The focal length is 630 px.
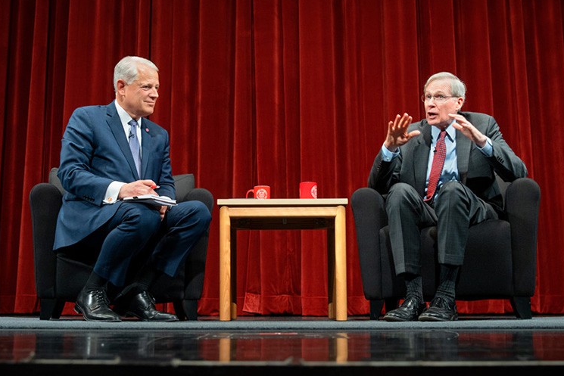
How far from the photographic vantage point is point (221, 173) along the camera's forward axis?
12.2 feet

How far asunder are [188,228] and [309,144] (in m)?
1.36

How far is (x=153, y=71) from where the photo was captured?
8.73 ft

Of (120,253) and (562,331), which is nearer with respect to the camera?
(562,331)

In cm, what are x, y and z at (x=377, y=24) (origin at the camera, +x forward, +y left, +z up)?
(376, -57, 98)

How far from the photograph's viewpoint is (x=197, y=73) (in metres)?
3.83

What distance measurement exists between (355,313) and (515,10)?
2.04 meters

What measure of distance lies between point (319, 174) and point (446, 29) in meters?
1.15

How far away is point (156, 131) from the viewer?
110 inches

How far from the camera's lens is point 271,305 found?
11.6ft

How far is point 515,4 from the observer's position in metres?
3.76

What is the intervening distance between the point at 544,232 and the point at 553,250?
110mm

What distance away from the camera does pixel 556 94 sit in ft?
12.1

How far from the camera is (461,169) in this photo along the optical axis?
8.64ft

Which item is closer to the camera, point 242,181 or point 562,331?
point 562,331

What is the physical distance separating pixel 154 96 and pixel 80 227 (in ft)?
2.07

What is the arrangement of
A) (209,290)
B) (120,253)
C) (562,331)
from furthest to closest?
(209,290) > (120,253) > (562,331)

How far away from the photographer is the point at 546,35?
3.75 meters

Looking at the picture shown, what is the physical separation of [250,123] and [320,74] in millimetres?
502

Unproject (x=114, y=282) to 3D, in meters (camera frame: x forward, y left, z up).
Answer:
(2.36, 0.62, -0.35)

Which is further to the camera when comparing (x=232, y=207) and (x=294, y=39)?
(x=294, y=39)

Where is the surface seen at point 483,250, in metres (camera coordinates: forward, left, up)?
(2.47, -0.79, -0.24)

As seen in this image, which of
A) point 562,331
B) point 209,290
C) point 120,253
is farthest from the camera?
point 209,290
